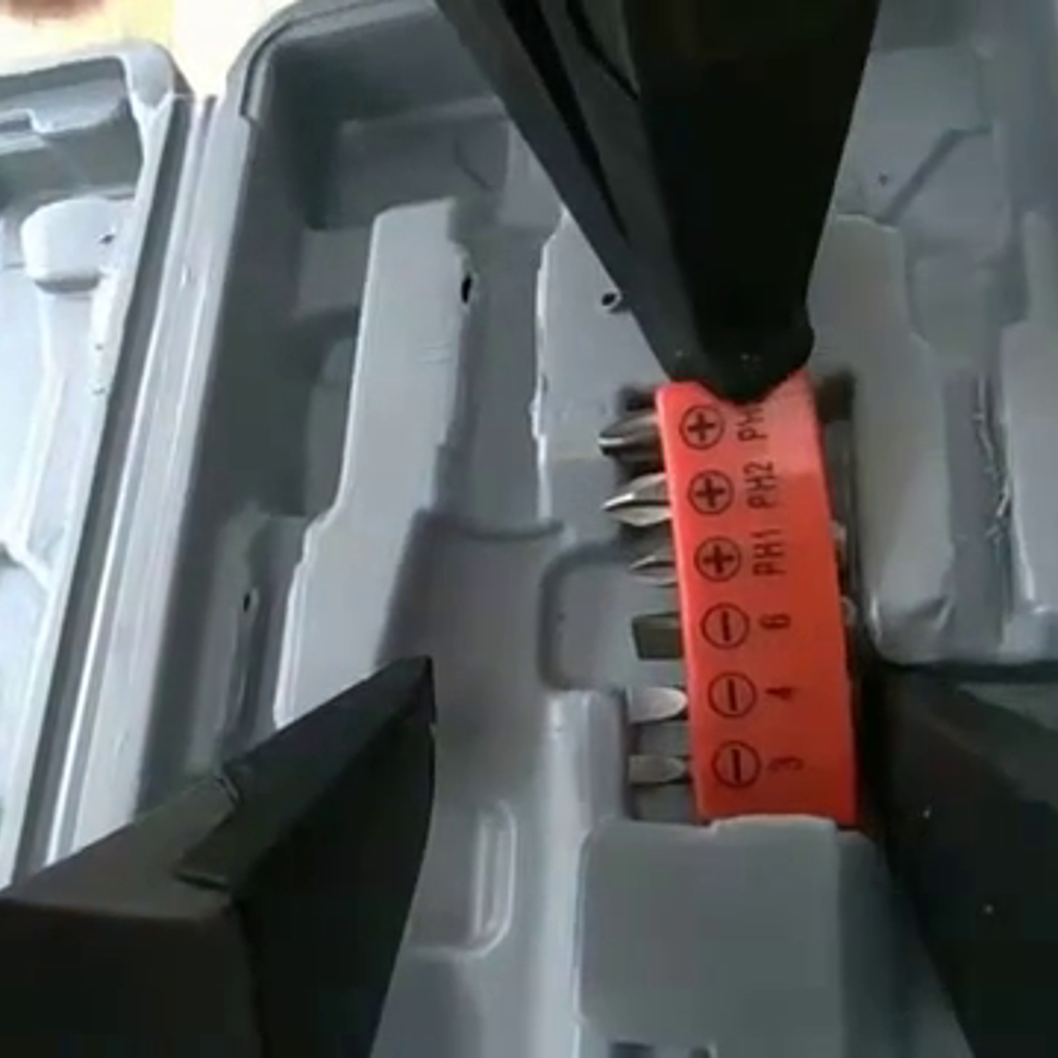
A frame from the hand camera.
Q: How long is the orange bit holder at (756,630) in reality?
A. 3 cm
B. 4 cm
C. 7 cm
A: B. 4 cm
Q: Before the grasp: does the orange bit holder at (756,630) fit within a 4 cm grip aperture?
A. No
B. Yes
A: B. Yes
